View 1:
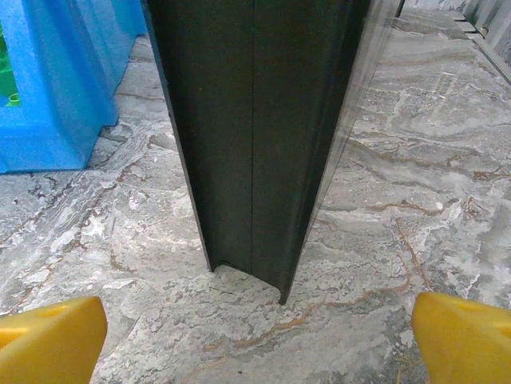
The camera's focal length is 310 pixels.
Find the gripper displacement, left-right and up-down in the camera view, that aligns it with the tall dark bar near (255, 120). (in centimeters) left 0.1 cm; up 5.5 cm
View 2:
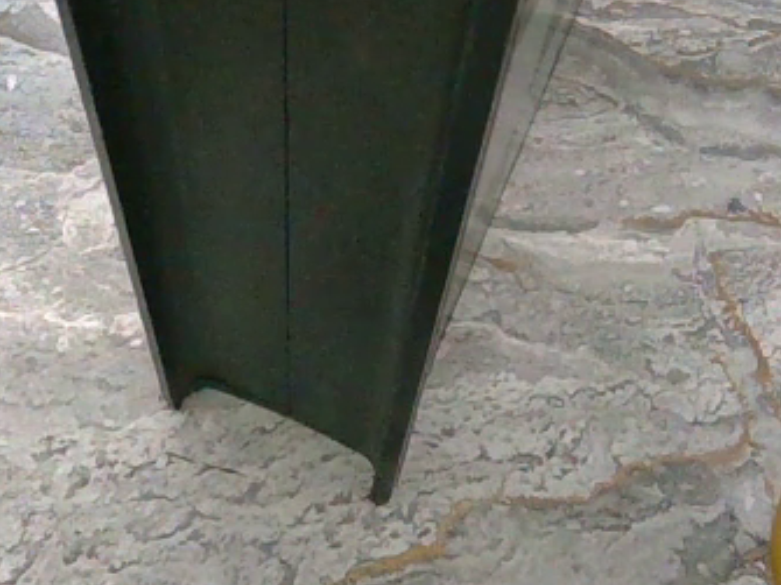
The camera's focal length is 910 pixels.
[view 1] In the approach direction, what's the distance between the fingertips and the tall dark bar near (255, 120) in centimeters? about 0.7 cm
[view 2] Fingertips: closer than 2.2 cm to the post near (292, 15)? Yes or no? no
